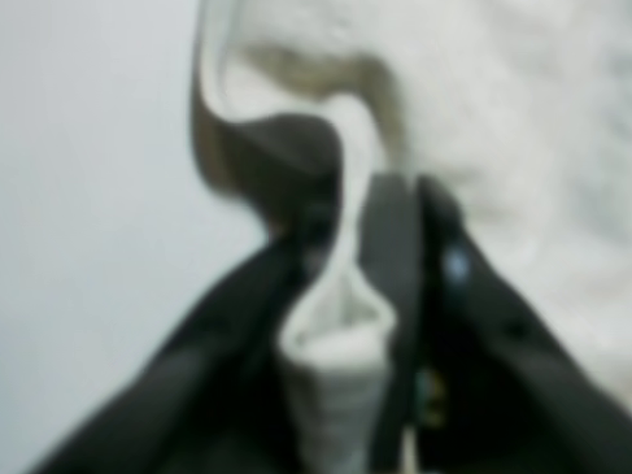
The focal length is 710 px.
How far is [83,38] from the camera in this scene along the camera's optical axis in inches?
4.25

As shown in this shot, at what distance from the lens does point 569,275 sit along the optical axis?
12.8 centimetres

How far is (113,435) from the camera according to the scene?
0.07 m

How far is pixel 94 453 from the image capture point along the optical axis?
0.221 ft

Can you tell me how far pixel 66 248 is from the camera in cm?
11.0

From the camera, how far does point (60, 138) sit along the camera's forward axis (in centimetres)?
10.9

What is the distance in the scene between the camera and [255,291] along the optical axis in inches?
3.61

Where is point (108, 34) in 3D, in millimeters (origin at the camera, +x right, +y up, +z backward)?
(-30, 30, -108)

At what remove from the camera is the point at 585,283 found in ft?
0.42

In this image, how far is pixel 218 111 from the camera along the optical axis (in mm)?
113
